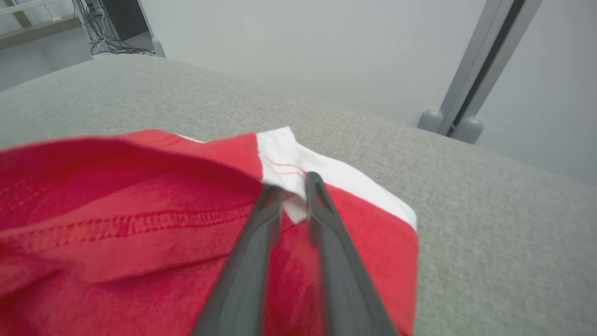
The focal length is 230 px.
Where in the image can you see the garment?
(140,223)

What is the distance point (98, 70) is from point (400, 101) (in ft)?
1.715

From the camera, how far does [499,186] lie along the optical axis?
0.152m

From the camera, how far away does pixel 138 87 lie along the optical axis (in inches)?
10.57

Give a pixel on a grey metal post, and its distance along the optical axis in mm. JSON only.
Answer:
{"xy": [461, 88], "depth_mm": 395}

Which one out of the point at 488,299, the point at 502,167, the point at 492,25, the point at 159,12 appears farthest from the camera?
the point at 159,12

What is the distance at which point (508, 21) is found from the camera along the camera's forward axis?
0.316 meters

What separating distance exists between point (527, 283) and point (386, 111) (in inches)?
17.04

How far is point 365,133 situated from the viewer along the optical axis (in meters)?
0.199

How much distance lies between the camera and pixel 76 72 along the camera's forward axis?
32.6 centimetres

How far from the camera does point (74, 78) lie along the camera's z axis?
1.002 feet

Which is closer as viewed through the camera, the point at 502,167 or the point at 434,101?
the point at 502,167

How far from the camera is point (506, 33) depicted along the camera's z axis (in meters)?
0.327

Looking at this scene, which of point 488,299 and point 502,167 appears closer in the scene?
point 488,299

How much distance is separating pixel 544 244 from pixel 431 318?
0.283ft

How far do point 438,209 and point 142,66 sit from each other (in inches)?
16.24

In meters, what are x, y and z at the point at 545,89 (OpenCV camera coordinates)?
(0.390, -0.116, 0.333)

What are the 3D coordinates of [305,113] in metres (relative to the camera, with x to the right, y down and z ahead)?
(0.009, -0.050, 0.225)

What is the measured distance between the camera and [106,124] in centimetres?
20.4
